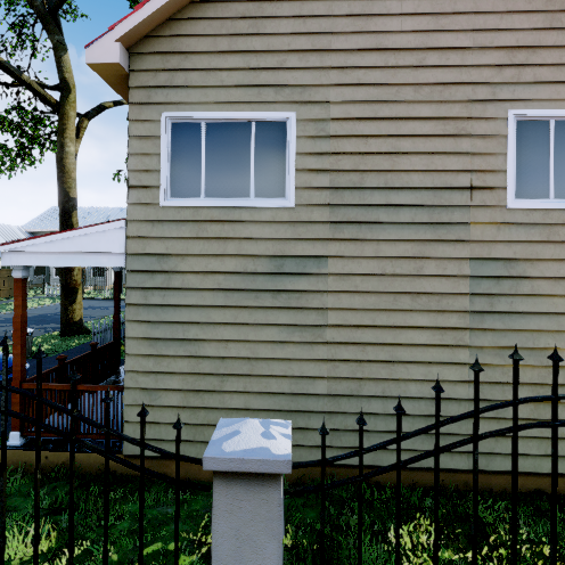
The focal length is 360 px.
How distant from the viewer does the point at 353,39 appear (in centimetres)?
508

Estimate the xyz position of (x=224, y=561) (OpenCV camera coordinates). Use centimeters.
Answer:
(-29, 138, 191)

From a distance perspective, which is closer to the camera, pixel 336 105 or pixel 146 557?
pixel 146 557

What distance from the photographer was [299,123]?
519 cm

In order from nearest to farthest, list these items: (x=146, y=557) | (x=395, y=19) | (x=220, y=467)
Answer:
(x=220, y=467) → (x=146, y=557) → (x=395, y=19)

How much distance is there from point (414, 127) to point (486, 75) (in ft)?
4.08

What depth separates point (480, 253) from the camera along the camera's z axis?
17.2ft

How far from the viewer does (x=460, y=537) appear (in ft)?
14.9

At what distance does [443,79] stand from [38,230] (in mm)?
45217

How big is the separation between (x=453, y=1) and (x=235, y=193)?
4158 mm

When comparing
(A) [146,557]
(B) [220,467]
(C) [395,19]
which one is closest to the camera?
(B) [220,467]

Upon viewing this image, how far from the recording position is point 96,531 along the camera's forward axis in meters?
4.55

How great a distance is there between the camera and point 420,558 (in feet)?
14.1

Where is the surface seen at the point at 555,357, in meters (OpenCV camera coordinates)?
(1.42, 0.38, 1.97)

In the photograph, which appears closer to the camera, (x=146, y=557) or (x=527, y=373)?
(x=146, y=557)

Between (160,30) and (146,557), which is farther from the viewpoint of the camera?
(160,30)

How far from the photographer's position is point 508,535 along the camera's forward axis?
4655 mm

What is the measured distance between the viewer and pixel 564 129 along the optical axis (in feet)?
16.9

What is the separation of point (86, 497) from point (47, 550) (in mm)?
947

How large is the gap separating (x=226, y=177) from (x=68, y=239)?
2.57 metres

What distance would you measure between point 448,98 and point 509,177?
1418 mm

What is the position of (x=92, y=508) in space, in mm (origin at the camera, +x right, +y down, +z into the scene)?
(-2427, 2861, 4796)

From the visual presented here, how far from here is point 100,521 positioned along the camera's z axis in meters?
4.72
